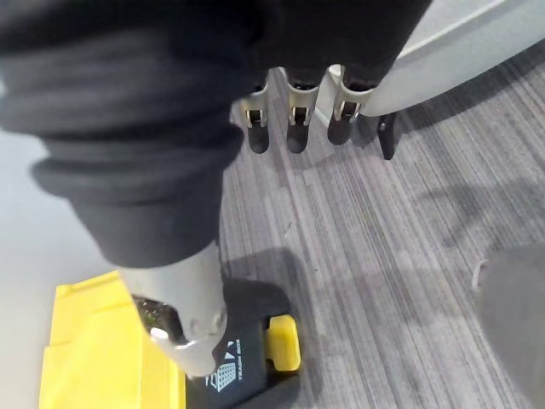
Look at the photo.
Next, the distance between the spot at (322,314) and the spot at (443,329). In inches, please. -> 9.8 in
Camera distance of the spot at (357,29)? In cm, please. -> 6.2 cm
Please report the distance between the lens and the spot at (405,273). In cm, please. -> 55.5 cm
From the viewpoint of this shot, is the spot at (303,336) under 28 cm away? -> No
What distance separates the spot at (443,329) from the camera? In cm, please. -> 49.0 cm
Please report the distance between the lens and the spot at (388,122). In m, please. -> 0.558 m
